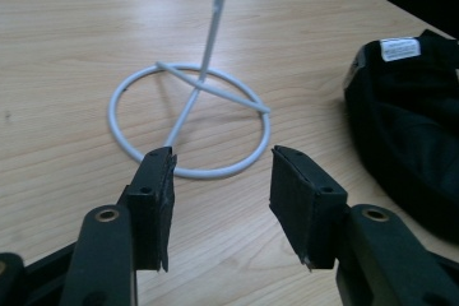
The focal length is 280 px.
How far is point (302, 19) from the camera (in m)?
0.401
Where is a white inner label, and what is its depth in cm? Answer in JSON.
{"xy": [399, 47], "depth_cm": 24.1}
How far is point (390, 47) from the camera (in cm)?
24.2
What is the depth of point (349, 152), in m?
0.239
